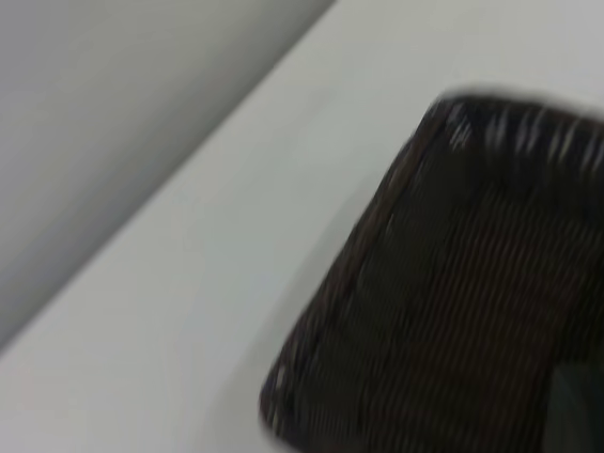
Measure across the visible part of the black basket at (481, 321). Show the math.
Physical span ≈ 21.2 cm
Opposite edges: (357, 223), (586, 360)
Span in pixels = √((586 - 357)² + (360 - 223)²) = 267 px
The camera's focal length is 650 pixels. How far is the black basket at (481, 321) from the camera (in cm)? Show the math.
Distance = focal length · physical span / span in pixels = 650 · 21.2 / 267 = 51.6 cm
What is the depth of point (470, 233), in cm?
58.8
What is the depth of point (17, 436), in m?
0.632
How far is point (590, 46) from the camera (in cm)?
69.6
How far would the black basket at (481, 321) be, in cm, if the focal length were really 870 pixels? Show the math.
Distance = focal length · physical span / span in pixels = 870 · 21.2 / 267 = 69.1 cm
